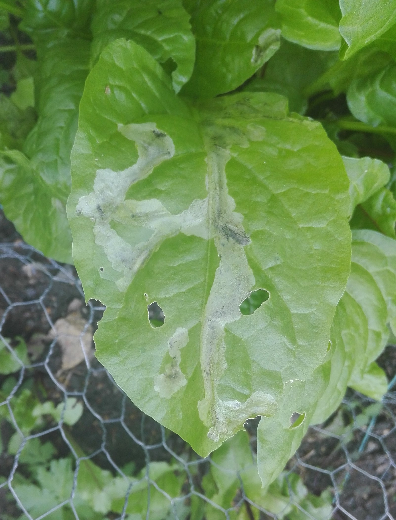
How much distance separates the camera from the dry brown leaf on ground at (72, 336)?
Options: 739 mm | 1591 mm | 160 mm | 344 mm
344 mm
For the log: distance between the dry brown leaf on ground at (72, 336) and pixel (122, 260)?
Options: 69 mm | 146 mm | 33 mm | 307 mm
146 mm
Is the camera closer to pixel (280, 269) than to pixel (242, 445)?
Options: Yes | No
Yes
